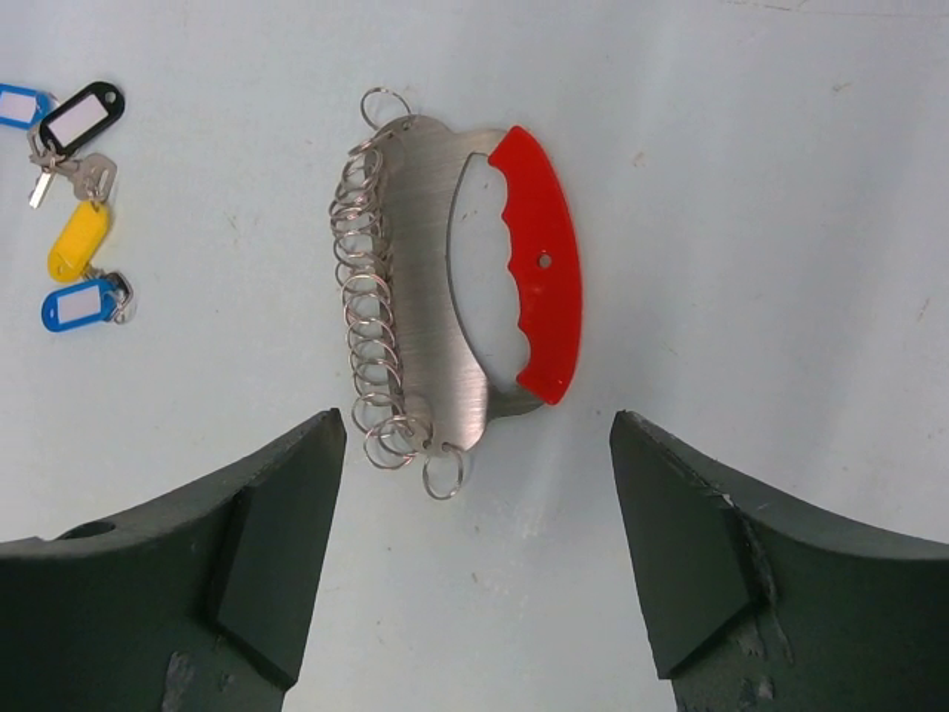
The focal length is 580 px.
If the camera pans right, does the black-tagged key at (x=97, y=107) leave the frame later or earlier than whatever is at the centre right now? earlier
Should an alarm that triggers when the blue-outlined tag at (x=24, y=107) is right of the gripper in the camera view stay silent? yes
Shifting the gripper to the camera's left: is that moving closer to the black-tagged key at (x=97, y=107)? yes
